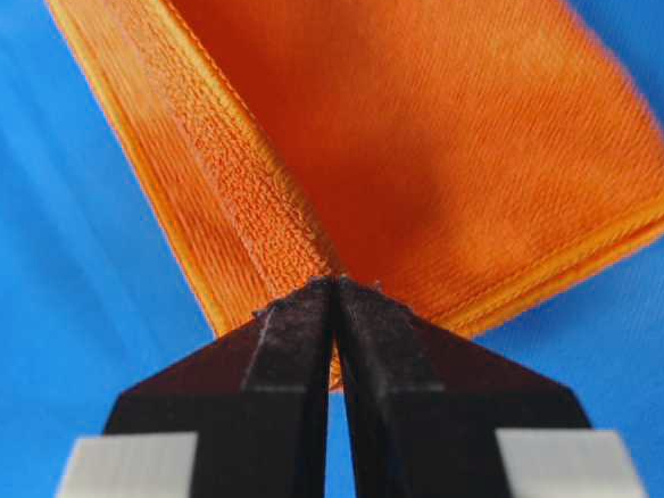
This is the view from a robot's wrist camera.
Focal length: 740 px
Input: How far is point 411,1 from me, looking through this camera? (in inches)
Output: Roughly 8.2 inches
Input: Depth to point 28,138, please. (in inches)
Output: Roughly 9.8 inches
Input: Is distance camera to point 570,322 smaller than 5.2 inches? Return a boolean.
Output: False
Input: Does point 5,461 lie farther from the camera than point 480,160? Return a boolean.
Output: True
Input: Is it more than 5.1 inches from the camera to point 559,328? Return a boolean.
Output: True
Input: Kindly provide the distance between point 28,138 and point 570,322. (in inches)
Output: Roughly 7.2 inches
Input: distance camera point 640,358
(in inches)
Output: Roughly 8.1 inches
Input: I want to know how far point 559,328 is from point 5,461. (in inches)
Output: Roughly 7.4 inches
